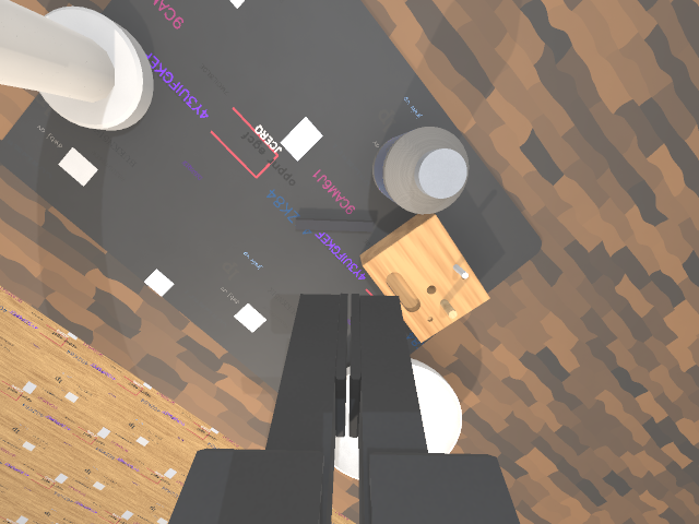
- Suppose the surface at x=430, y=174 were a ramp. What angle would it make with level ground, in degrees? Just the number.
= 0
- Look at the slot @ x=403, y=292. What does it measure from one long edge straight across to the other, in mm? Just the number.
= 16
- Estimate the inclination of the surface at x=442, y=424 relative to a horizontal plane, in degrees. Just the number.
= 59
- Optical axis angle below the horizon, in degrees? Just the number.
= 73
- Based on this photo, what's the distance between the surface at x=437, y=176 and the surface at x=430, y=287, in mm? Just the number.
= 155
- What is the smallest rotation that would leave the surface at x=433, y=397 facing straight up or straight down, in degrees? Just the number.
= 42
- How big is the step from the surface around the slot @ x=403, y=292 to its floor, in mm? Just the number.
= 10
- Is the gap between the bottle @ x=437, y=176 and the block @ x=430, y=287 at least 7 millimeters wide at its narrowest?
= Yes.
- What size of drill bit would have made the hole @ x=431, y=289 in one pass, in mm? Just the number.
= 9
